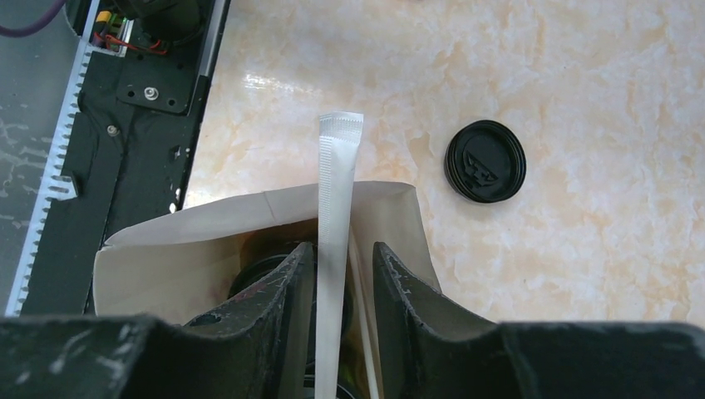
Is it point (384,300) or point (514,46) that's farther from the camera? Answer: point (514,46)
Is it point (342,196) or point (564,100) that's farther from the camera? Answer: point (564,100)
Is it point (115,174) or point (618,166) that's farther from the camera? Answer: point (618,166)
